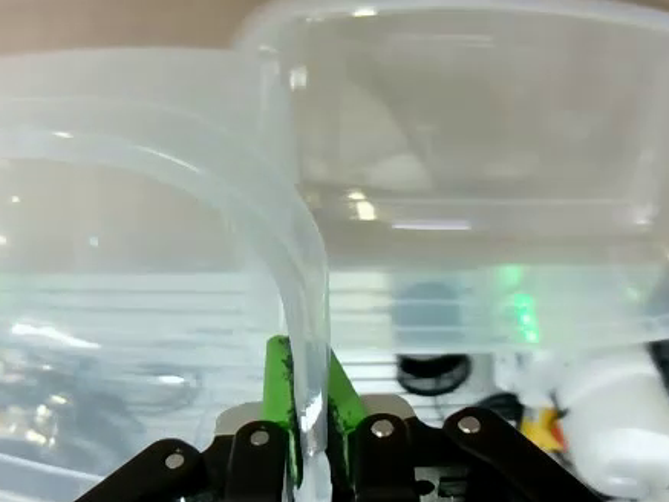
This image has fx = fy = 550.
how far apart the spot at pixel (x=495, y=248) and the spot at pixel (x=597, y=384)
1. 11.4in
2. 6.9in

2. 6.9in

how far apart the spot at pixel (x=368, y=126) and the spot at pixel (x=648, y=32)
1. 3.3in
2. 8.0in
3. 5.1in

2. 8.0in

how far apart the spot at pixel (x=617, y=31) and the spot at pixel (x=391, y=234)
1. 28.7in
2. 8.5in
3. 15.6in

2. 8.5in

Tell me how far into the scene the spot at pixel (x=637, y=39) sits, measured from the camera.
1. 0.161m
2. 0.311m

2. 0.311m

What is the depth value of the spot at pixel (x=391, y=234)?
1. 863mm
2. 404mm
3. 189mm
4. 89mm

2. 404mm

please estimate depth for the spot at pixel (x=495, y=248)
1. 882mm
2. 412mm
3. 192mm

2. 412mm

